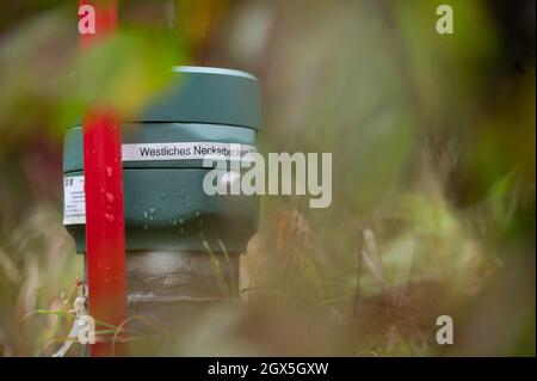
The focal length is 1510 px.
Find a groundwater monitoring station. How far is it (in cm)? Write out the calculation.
Position in the image: (173, 196)
Edges: (144, 315), (202, 67)
Span in the image = sqrt((202 - 144)**2 + (315 - 67)**2) = 255 px
Actual span ~ 19.6 cm
Distance = focal length * actual span / span in the image = 1510 * 19.6 / 255 = 116.1 cm
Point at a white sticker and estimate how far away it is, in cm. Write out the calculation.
Position in the image: (185, 151)
Edges: (122, 152), (254, 149)
Span in the image = sqrt((254 - 122)**2 + (152 - 149)**2) = 132 px
Actual span ~ 10.1 cm
Distance = focal length * actual span / span in the image = 1510 * 10.1 / 132 = 115.5 cm
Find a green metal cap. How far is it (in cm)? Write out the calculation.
Position in the image: (208, 98)
Edges: (142, 114), (259, 96)
Span in the image = sqrt((259 - 142)**2 + (114 - 96)**2) = 118 px
Actual span ~ 9.0 cm
Distance = focal length * actual span / span in the image = 1510 * 9.0 / 118 = 115.2 cm
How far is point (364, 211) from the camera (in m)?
1.377
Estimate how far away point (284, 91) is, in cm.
133.4
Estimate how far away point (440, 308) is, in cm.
136.0
